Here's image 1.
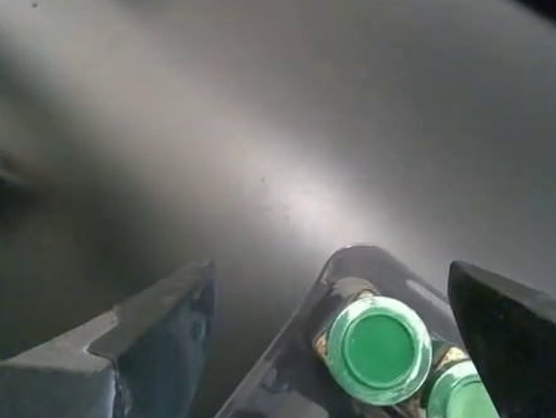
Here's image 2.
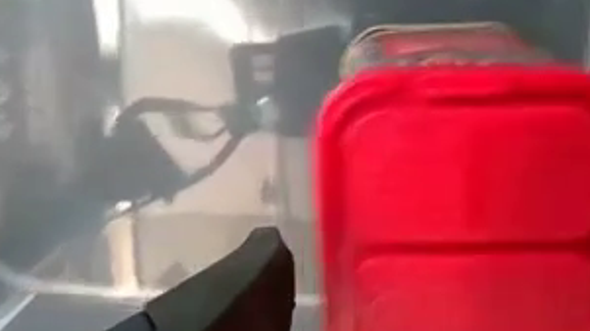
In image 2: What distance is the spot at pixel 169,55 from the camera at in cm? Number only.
19.1
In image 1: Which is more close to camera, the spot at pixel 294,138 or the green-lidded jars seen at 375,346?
green-lidded jars seen at 375,346
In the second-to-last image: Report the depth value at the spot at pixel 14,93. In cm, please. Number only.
35.7
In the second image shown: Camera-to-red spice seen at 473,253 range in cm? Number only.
9.9
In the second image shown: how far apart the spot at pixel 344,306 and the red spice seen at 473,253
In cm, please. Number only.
2.3
